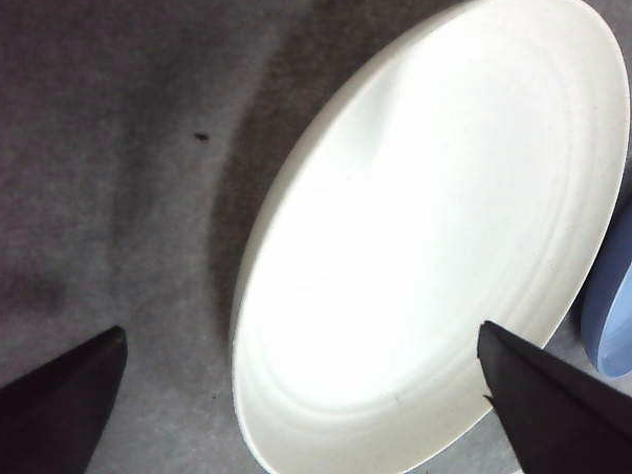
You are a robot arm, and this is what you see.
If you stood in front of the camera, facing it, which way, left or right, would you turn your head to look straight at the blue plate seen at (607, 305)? left
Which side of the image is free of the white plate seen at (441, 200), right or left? left
